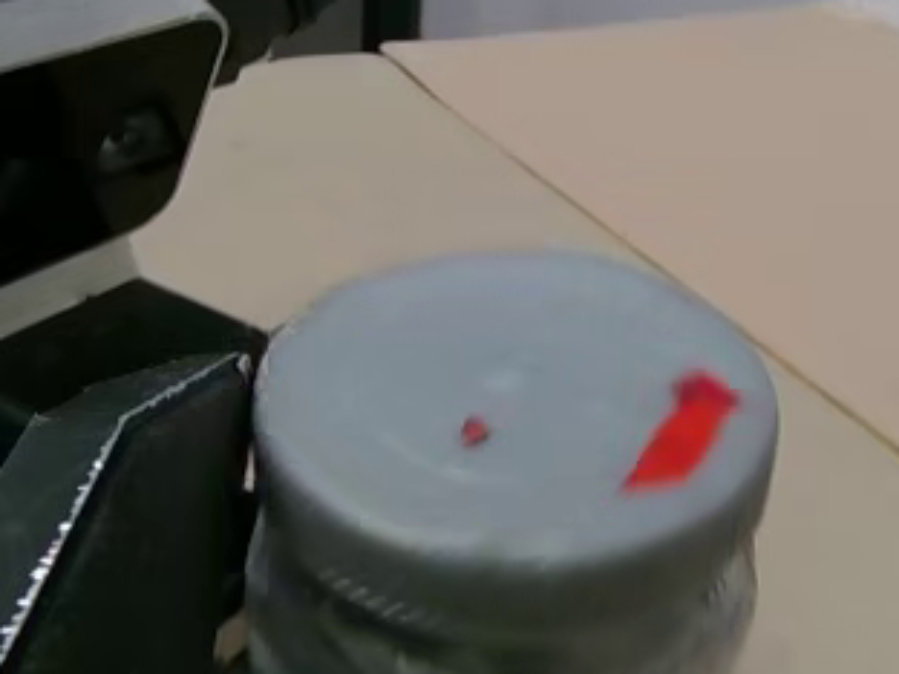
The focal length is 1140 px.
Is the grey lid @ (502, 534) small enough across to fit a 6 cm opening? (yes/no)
yes
